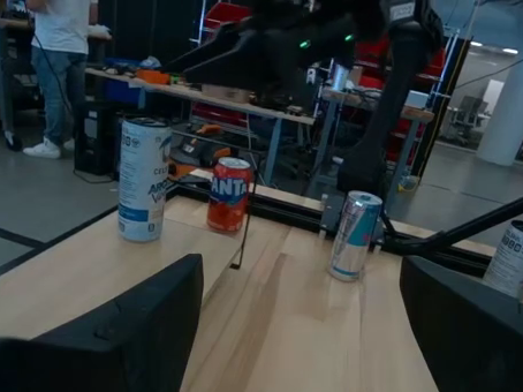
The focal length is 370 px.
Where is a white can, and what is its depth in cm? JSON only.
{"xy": [145, 133], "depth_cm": 43.5}
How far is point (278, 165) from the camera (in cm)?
353.8
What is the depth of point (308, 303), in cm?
51.4
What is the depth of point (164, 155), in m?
0.463
